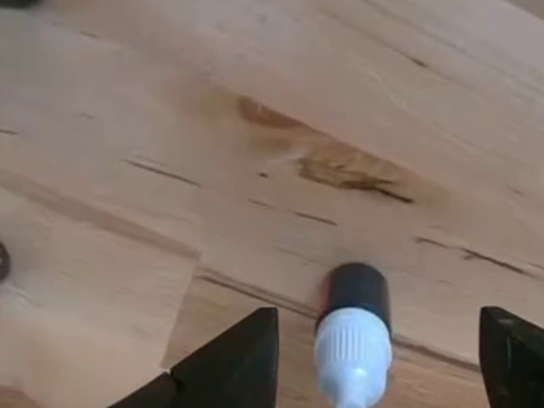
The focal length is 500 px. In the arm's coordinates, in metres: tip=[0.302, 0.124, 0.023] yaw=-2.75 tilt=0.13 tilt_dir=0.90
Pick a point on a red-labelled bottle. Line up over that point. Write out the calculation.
Red-labelled bottle: at (352, 337)
Spot straight below the gripper: (386, 314)
Error right in the picture ~ -0.006 m
Error up in the picture ~ -0.002 m
Picture right, in the arm's axes = (cos(yaw), sin(yaw)) = (cos(-2.75), sin(-2.75)) = (-0.924, -0.382)
Picture up, in the arm's axes = (-sin(yaw), cos(yaw)) = (0.382, -0.924)
Move = error right * picture right + error up * picture up = -0.006 * (-0.924, -0.382) + (-0.002) * (0.382, -0.924) = (0.005, 0.004) m
New position = tip + move = (0.302, 0.124) + (0.005, 0.004) = (0.307, 0.128) m
Distance to move = sqrt(0.005**2 + 0.004**2) = 0.006 m
Lined up before the move (within 0.02 m)? 0.006 < 0.02, so yes
